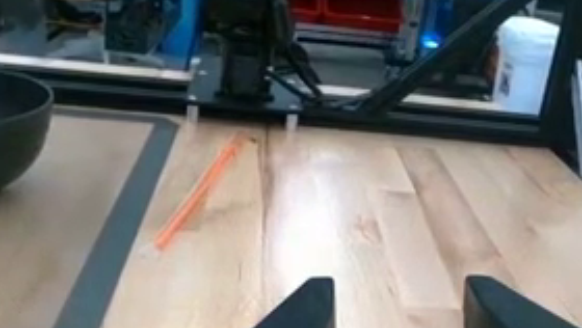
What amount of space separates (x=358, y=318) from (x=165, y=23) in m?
2.957

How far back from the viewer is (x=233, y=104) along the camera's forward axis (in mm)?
764

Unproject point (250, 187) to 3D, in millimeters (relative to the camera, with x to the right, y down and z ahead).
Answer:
(-34, 22, 594)

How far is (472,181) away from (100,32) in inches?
91.74

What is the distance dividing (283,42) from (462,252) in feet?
1.075

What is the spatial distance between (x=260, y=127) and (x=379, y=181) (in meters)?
0.172

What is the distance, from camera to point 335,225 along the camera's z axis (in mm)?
541

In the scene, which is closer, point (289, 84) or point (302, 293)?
point (302, 293)

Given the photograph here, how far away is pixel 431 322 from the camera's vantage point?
421 mm

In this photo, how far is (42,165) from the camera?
592mm

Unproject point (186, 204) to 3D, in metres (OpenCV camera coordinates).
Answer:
(-0.083, 0.033, 0.545)

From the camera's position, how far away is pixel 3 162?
48.6 centimetres

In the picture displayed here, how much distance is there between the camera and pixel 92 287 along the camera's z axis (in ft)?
1.384

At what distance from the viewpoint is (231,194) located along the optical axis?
575 mm

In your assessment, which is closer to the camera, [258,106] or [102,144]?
[102,144]

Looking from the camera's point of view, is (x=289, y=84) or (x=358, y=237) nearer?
(x=358, y=237)

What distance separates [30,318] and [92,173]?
217mm

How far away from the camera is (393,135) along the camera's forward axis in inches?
30.73

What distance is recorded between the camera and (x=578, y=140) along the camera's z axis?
0.749 meters

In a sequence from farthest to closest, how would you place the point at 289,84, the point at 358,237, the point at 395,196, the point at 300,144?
the point at 289,84, the point at 300,144, the point at 395,196, the point at 358,237

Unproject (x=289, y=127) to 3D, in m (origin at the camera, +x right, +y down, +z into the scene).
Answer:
(0.000, -0.040, 0.763)

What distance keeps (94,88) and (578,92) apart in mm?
557

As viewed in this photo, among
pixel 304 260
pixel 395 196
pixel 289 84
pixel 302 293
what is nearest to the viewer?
pixel 302 293
